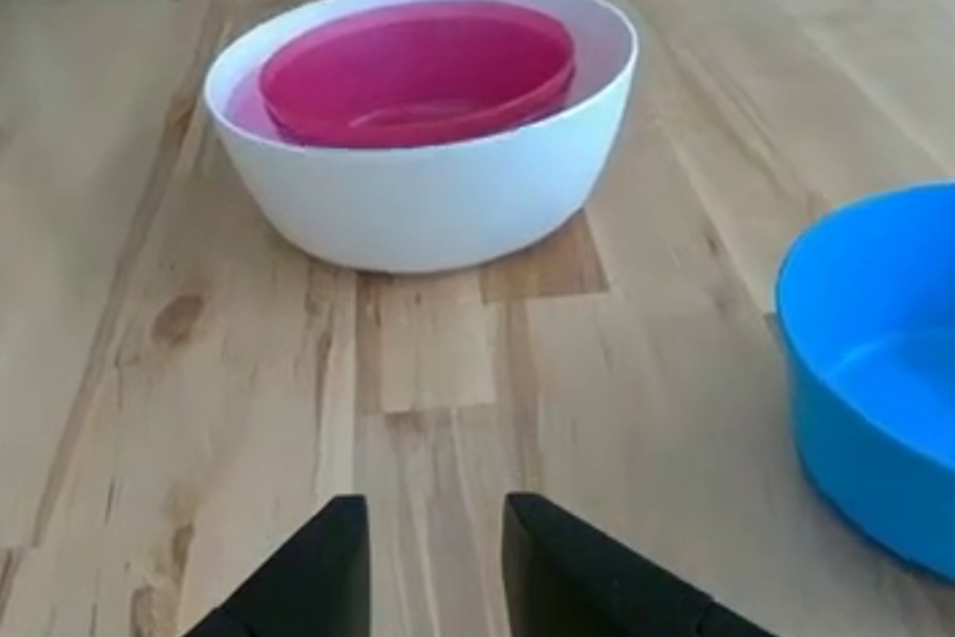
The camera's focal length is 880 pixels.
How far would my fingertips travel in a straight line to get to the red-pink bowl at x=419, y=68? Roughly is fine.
32 centimetres
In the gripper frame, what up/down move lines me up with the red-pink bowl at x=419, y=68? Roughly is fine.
up: 5 centimetres
